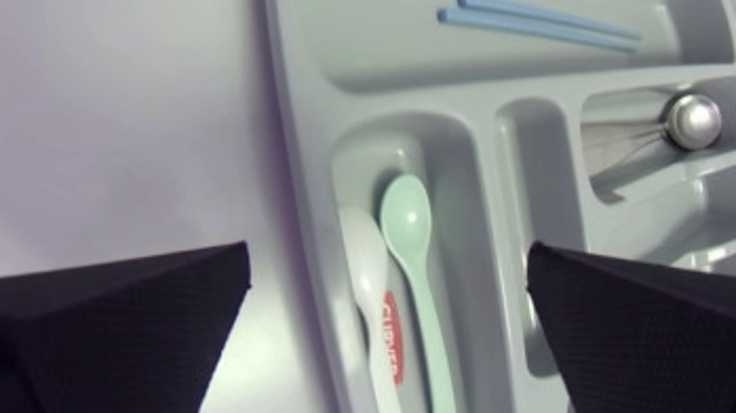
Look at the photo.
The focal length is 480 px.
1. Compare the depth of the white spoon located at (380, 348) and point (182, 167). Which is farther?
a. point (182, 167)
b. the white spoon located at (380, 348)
b
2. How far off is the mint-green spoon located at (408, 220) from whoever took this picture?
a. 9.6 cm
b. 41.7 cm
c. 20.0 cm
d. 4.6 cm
c
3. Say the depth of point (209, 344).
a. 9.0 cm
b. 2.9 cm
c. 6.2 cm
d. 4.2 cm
a
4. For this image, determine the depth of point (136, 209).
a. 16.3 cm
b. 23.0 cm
a
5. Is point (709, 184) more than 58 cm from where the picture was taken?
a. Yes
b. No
b
